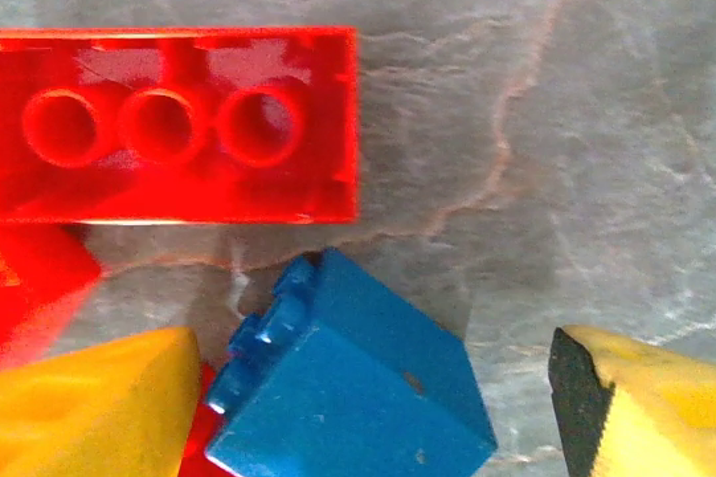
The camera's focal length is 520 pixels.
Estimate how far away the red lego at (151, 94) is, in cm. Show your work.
Actual size ~ 3.1 cm
Endpoints: (151, 28), (153, 219)
Apparent size = sqrt((153 - 151)**2 + (219 - 28)**2) = 191 px
Depth = focal length * actual size / apparent size = 520 * 3.1 / 191 = 8.4 cm
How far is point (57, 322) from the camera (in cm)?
10.4
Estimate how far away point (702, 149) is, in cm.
10.6
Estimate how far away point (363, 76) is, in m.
0.10
